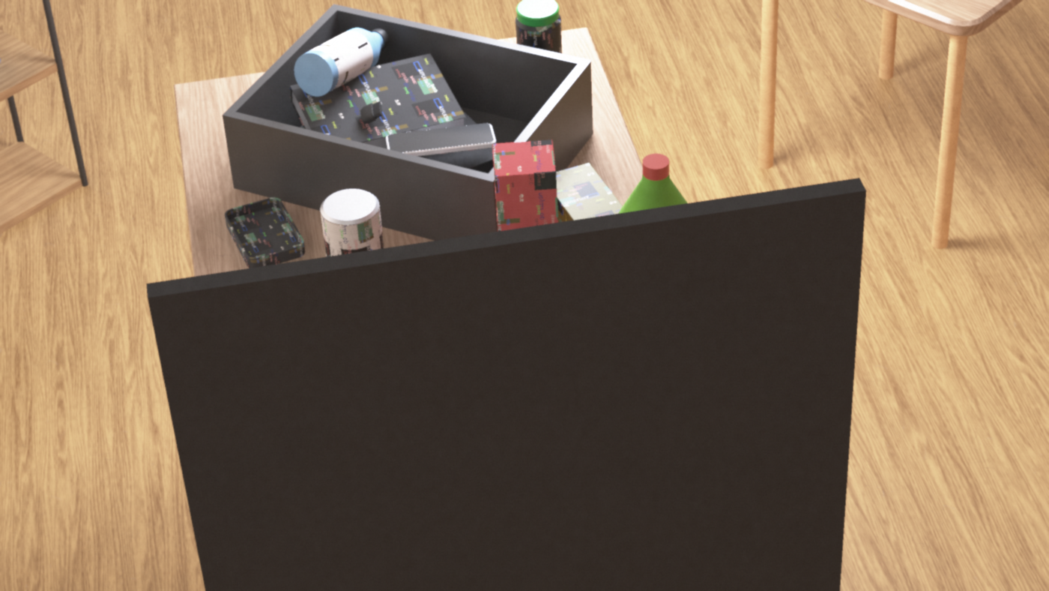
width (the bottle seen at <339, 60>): 0.06m
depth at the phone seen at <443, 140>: 2.86m
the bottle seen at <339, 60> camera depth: 2.91m
